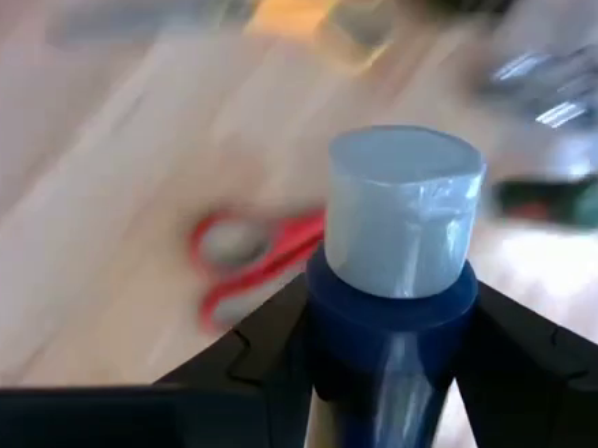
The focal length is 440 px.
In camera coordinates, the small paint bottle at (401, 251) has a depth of 3 in.
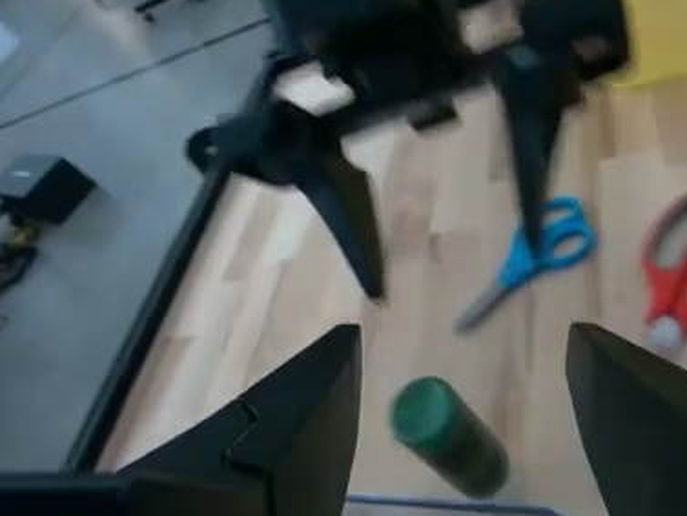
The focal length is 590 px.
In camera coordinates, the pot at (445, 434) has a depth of 10 in.
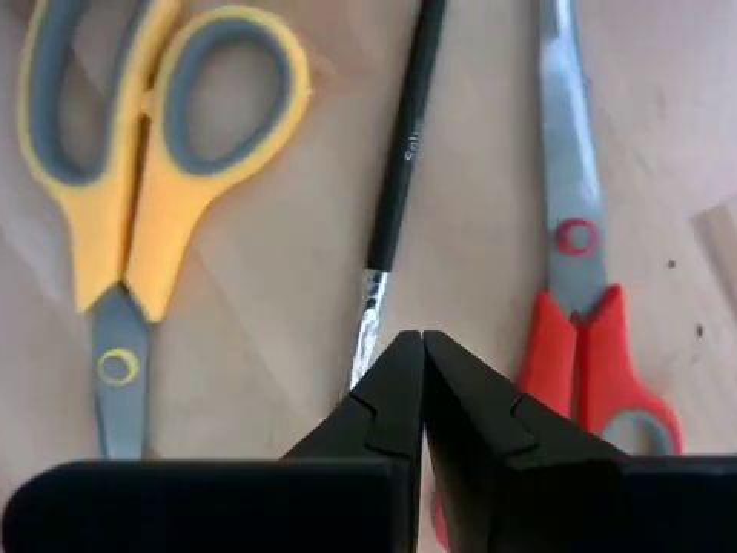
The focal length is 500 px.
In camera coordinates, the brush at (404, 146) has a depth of 5 in.
